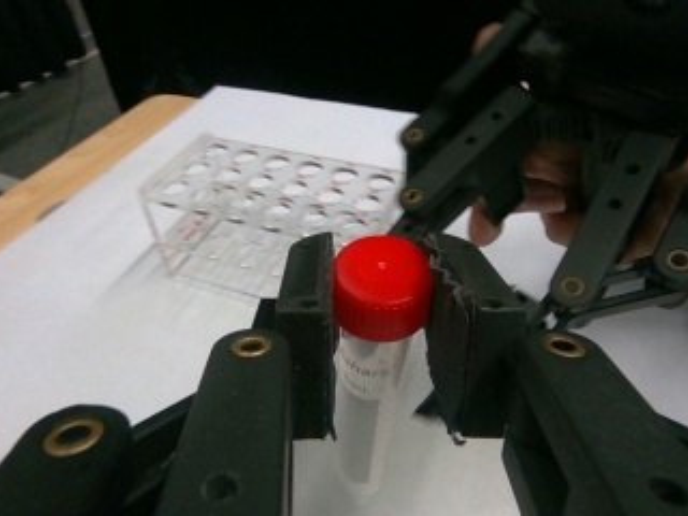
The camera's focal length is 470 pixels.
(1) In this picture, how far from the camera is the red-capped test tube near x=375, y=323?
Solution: Depth: 91 millimetres.
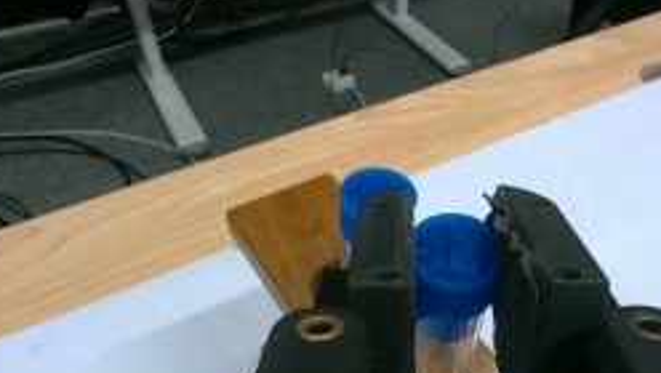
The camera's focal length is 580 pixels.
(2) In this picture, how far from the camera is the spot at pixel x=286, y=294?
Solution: Depth: 149 millimetres.
